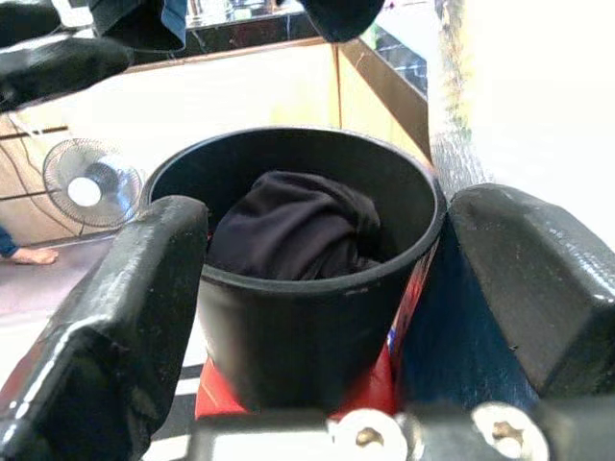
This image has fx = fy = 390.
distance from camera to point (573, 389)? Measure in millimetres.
Looks like 65 millimetres.
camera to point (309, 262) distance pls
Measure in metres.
Point (309, 262) sits about 0.420 metres away.
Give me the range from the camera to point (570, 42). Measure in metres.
Point (570, 42) sits about 0.157 metres away.
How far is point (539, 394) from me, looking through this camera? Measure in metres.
0.070 metres from the camera.
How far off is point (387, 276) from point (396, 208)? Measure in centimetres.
Around 19.4 centimetres.
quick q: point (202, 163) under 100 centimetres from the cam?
yes
